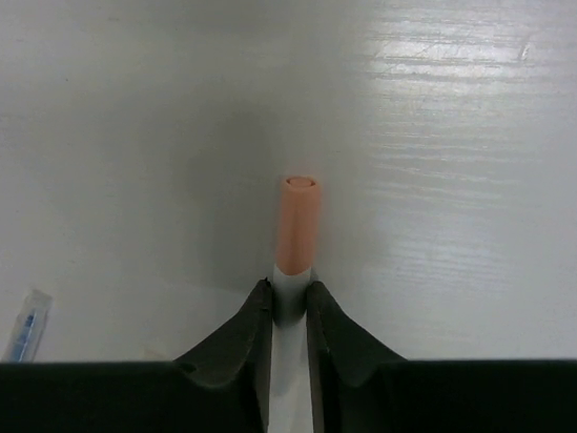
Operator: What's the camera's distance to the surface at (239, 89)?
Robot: about 4.8in
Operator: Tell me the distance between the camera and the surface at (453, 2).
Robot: about 4.3in
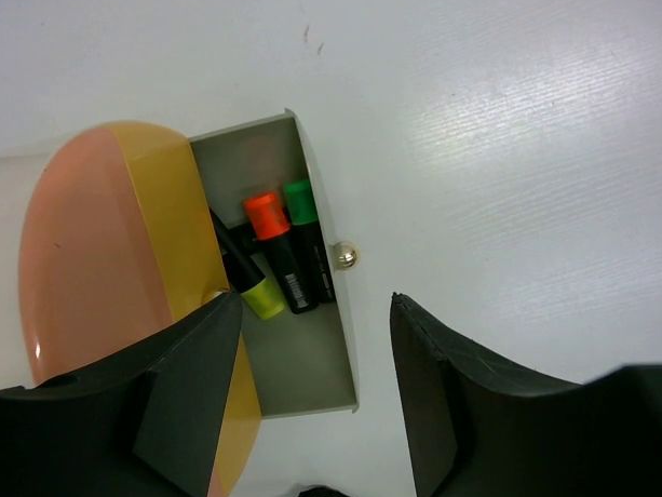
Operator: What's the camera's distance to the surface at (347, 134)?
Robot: about 14.2in
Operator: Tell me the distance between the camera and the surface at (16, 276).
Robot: about 5.8in
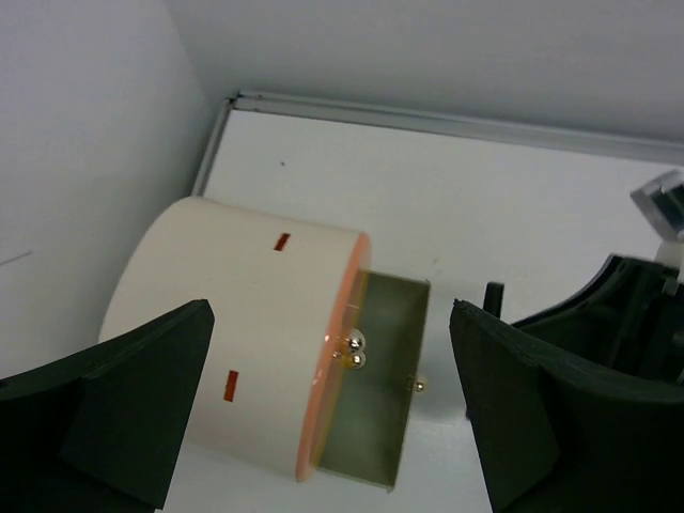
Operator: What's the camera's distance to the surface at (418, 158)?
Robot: about 25.4in
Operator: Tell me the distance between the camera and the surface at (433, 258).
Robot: about 22.9in
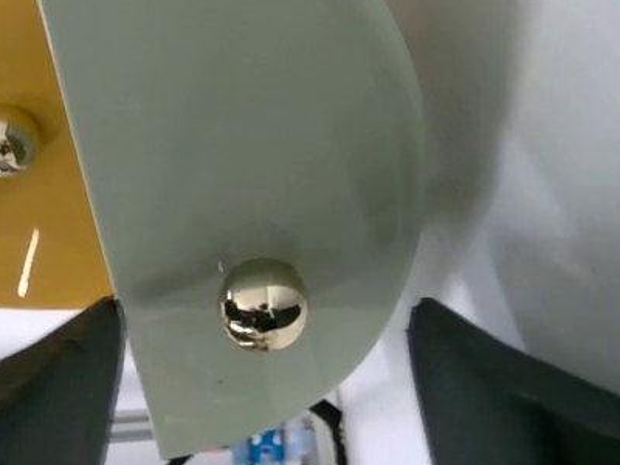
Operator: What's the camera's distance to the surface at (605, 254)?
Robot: about 4.4in
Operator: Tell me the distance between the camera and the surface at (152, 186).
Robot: about 5.1in
